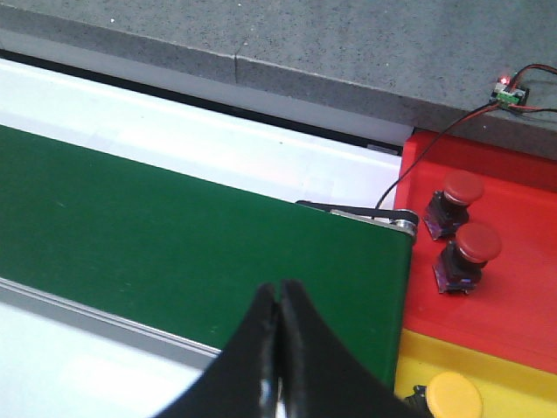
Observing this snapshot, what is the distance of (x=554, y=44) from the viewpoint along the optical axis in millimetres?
536

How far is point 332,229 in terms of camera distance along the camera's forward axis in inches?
15.17

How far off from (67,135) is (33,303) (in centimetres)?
22.5

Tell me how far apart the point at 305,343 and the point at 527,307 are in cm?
42.0

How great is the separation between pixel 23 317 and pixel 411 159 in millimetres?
428

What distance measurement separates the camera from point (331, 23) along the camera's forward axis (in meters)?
0.541

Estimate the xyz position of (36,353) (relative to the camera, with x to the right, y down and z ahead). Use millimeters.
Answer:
(-212, 126, 381)

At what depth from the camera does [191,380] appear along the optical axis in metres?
0.375

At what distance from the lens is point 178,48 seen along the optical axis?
50.4 centimetres

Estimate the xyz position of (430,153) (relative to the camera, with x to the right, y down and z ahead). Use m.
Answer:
(0.184, -0.067, 0.522)

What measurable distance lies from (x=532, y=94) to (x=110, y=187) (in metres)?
0.452

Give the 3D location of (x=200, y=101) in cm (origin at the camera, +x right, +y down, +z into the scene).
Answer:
(-10.6, -14.7, 58.4)

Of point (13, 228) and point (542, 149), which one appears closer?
point (13, 228)

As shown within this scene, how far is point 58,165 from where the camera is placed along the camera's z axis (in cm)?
41.7

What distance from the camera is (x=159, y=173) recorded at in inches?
16.34

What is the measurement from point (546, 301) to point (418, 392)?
188mm

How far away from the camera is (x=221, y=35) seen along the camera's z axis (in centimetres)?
51.4

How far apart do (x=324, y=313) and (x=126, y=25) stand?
41.4 cm

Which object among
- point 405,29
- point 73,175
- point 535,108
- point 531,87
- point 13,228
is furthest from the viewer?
point 405,29

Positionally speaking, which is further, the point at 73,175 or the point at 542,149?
the point at 542,149

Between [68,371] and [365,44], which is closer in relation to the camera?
[68,371]

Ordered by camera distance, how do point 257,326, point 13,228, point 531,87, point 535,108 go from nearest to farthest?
point 257,326
point 13,228
point 535,108
point 531,87

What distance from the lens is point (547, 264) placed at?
45.4cm
